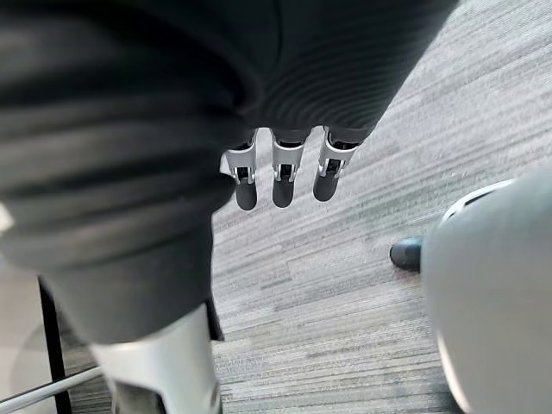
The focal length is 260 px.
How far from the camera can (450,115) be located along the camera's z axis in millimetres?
484

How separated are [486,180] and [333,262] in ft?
1.036

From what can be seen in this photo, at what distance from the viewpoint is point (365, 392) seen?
53.6 centimetres

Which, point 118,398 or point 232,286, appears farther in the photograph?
point 232,286

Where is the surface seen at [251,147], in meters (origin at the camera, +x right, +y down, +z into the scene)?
(-0.008, -0.032, 0.118)

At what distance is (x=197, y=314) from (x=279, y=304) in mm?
605

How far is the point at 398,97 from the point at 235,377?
77.2 cm

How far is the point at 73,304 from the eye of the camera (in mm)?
54

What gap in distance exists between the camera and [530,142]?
429mm

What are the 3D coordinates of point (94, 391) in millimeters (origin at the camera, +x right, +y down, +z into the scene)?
(-636, 634, 941)

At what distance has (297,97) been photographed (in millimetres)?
65

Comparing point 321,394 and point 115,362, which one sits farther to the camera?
point 321,394

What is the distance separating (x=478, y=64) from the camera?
18.41 inches

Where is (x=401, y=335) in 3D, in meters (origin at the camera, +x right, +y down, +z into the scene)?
(0.259, 0.230, 0.509)

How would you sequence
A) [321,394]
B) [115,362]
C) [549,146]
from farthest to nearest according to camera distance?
[321,394]
[549,146]
[115,362]

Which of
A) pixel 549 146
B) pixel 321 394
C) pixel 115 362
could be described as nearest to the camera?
pixel 115 362

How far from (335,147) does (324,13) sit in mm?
86

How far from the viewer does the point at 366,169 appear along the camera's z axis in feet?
1.811

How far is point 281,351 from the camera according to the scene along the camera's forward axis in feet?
2.066

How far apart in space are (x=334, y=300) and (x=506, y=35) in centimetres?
59.1

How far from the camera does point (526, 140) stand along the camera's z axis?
431mm

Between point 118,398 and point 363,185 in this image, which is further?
point 363,185

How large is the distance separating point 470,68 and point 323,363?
65.8 centimetres
